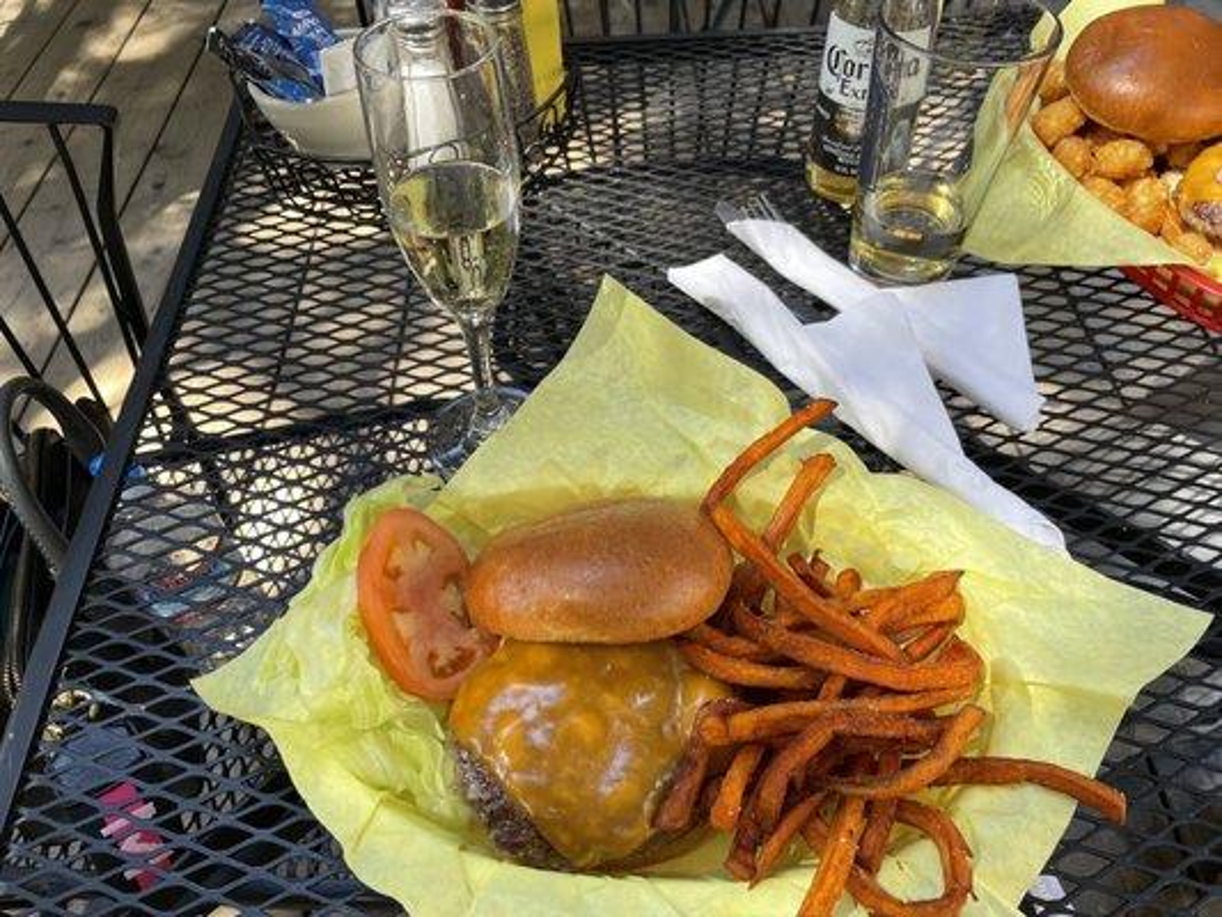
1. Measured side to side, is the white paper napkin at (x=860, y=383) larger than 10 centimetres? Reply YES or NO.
NO.
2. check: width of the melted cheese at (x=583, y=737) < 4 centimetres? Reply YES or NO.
NO.
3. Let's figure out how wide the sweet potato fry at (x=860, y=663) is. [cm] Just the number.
0.9
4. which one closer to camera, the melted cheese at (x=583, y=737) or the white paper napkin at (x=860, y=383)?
melted cheese
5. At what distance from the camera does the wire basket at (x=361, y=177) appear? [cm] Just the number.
96.9
